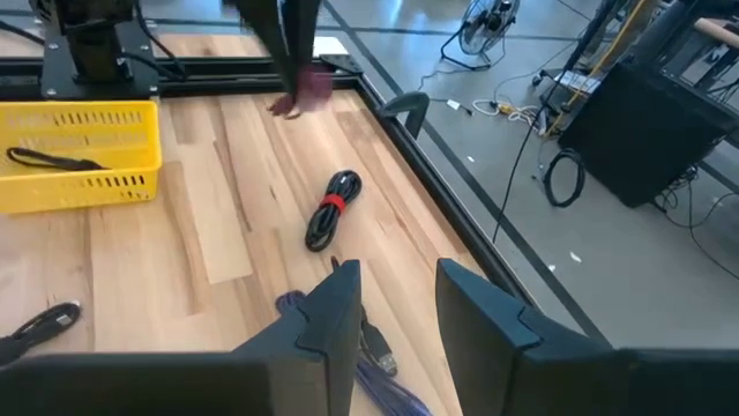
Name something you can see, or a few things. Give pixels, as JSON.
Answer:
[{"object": "red tie", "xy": [334, 201]}]

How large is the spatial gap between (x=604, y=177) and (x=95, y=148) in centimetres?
244.5

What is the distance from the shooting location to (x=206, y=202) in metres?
0.418

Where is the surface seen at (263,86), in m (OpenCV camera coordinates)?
(-0.157, -0.190, 0.575)

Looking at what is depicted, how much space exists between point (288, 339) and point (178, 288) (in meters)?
0.332

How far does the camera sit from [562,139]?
2326 mm

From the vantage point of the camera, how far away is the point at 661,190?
198.1 centimetres

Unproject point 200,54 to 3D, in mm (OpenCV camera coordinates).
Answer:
(-268, -250, 603)

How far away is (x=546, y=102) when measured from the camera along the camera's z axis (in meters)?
2.575

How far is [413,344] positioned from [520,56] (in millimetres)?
3463

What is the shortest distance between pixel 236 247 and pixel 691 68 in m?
2.874

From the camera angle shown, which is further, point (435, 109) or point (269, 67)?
point (435, 109)

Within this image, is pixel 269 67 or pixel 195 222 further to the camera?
pixel 269 67

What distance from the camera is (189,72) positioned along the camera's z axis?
55.0 cm

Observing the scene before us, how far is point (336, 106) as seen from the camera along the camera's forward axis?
1.964ft

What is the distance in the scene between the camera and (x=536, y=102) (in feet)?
8.895

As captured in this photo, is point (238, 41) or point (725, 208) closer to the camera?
point (238, 41)

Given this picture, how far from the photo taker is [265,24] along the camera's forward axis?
9.59 inches
